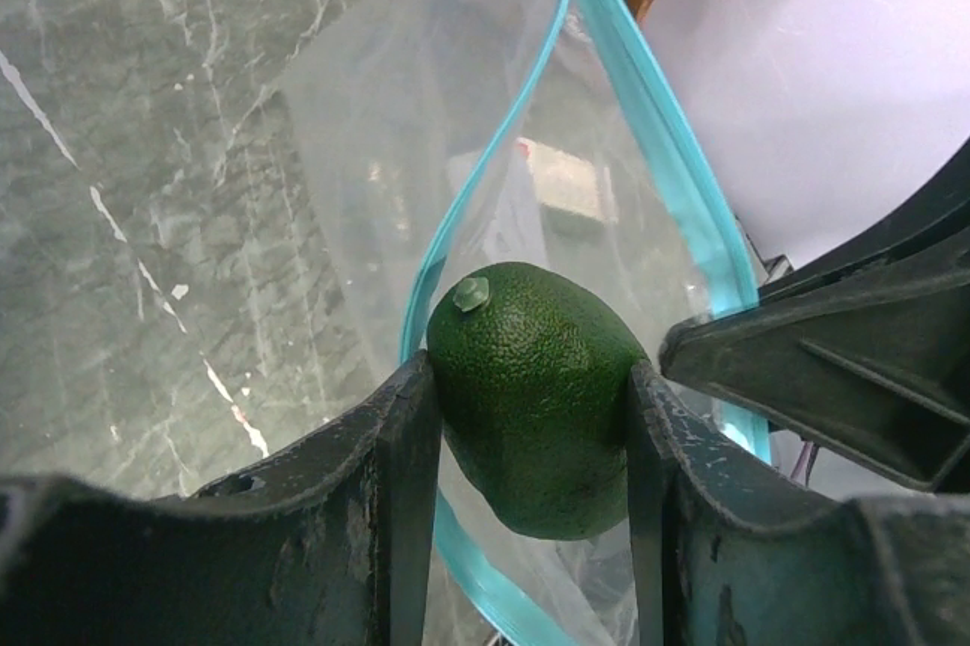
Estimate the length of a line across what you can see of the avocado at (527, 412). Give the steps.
True span ≈ 5.7 cm
Endpoints: (514, 532), (544, 270)
Span in the image = sqrt((544 - 514)^2 + (532 - 270)^2) = 264 px
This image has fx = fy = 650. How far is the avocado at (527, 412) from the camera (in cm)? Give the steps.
Depth = focal length * true span / span in the image = 650 * 5.7 / 264 = 14.0 cm
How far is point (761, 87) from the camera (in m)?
0.756
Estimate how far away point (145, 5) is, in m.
0.361
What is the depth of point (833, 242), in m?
0.788
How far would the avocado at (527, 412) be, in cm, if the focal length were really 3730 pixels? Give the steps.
Depth = focal length * true span / span in the image = 3730 * 5.7 / 264 = 80.5 cm
